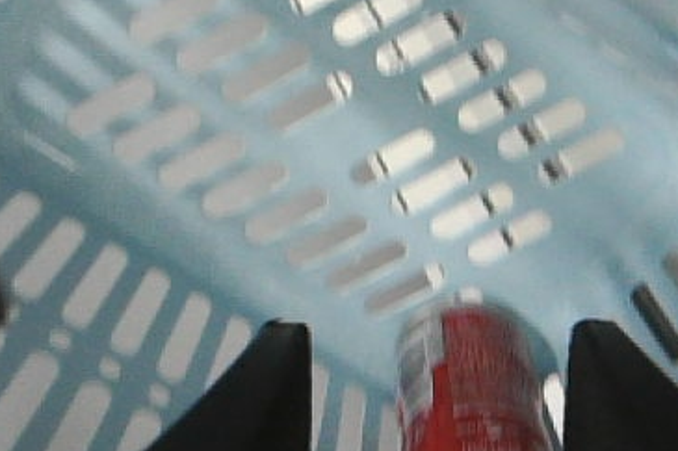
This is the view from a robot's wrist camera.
- sideways offset of the basket seen at <296, 88> from fingertips (centimetres; count right as positive): -5.2
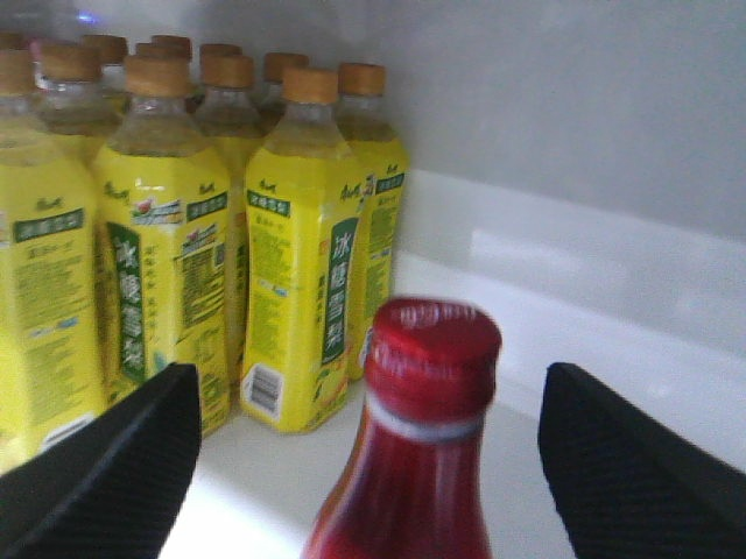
- sideways offset of the red cap seen at <434, 352> from fingertips (centimetres; use signs: + is right): 1.2
